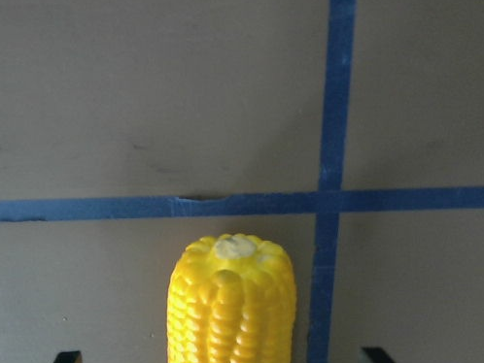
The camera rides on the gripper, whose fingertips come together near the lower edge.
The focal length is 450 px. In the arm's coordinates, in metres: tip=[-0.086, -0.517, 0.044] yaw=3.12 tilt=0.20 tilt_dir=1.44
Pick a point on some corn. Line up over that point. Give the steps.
Corn: at (231, 291)
Spot straight below the gripper: (216, 359)
Gap right in the image ≈ 0.005 m
Gap up in the image ≈ 0.026 m
Image right, in the arm's axes = (cos(yaw), sin(yaw)) = (cos(3.12), sin(3.12)) = (-1.000, 0.022)
Image up, in the arm's axes = (-sin(yaw), cos(yaw)) = (-0.022, -1.000)
Move = gap right × image right + gap up × image up = 0.005 × (-1.000, 0.022) + 0.026 × (-0.022, -1.000) = (-0.006, -0.026) m
Target = tip + move = (-0.086, -0.517) + (-0.006, -0.026) = (-0.092, -0.543) m
Distance to move = √((-0.006)² + (-0.026)²) = 0.027 m
Lined up to begin with (within 0.02 m)? 0.027 ≥ 0.02, so no
